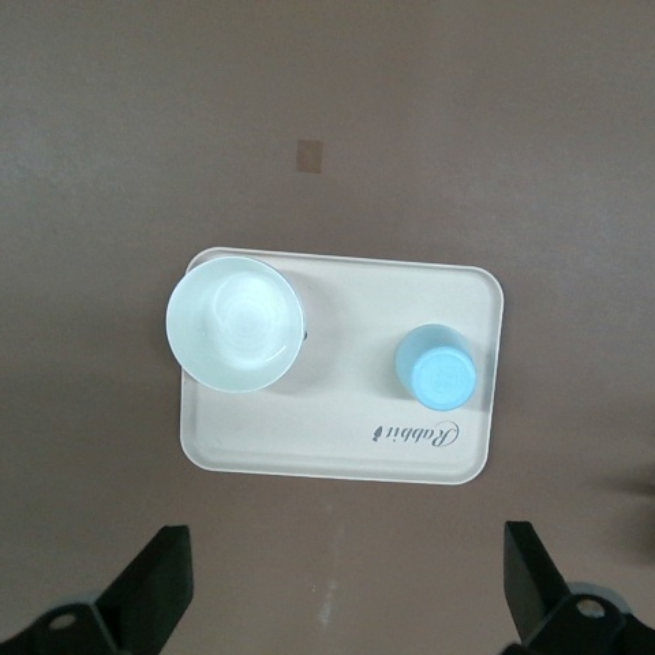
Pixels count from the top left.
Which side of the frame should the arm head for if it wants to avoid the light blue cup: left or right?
left
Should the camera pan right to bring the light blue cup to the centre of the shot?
yes
